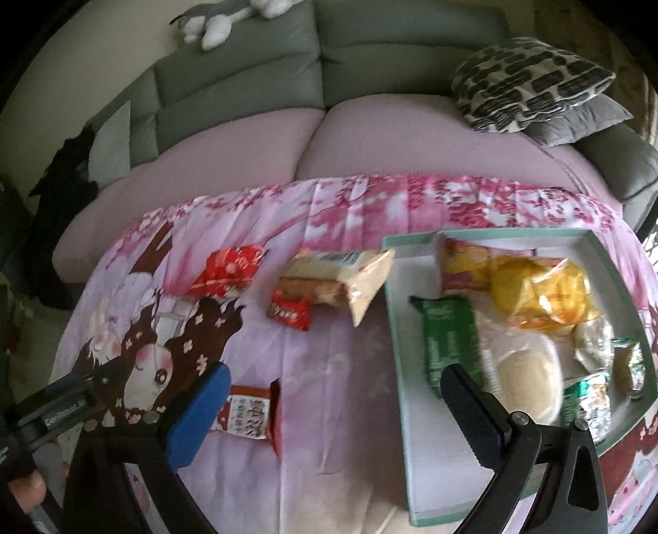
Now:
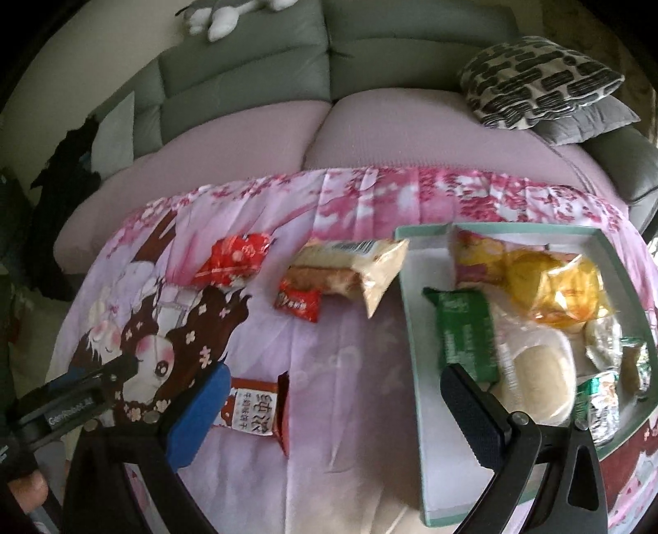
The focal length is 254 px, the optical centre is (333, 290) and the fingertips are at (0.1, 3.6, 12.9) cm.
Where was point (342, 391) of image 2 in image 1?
[332, 397]
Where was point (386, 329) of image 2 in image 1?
[373, 337]
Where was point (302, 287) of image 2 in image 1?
[293, 298]
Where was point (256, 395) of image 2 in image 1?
[250, 401]
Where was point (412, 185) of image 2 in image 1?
[401, 193]
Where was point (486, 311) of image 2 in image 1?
[471, 318]
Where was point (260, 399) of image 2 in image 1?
[254, 404]
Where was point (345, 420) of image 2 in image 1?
[335, 425]
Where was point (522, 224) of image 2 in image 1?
[511, 228]
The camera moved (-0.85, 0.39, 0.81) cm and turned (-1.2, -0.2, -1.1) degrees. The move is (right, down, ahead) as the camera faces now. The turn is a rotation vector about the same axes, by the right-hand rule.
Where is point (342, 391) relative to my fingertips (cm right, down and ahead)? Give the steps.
Same point in image 1: (332, 397)
Lens distortion: too large to triangulate
Depth by eye: about 17.4 cm
Right of the camera: about 0.7 cm
Down from the camera: about 7.4 cm
From the fingertips = (right, down, depth) - fingertips = (0.7, 7.4, 17.4) - (0.1, 3.6, 12.9) = (0.6, 3.8, 4.5) cm
Between the fingers? no
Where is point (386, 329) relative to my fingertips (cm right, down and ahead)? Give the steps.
Same point in image 1: (373, 337)
Lens distortion: small
Corrected for the turn = (373, 337) rotated by (1.2, 0.2, 1.1) degrees = (373, 332)
Disparity in x = 373 - 386 = -13 px
Pixels from centre = 373 - 333 = 40 px
Depth = (focal length * move right - pixels from centre * move ahead) / disparity = (254 * (-0.85) - 40 * 0.81) / (-13) = (-215.9 - 32.4) / (-13) = -248.3 / (-13) = 19.1 cm
Right of the camera = (x - centre x) * depth / focal length = (386 - 333) * 19.1 / 254 = 4.0 cm
Down from the camera = (y - centre y) * depth / focal length = (329 - 290) * 19.1 / 254 = 2.9 cm
From the fingertips = (right, down, depth) - fingertips = (4.0, 2.9, 19.1) - (0.1, 3.6, 12.9) = (3.9, -0.7, 6.2) cm
Between the fingers? no
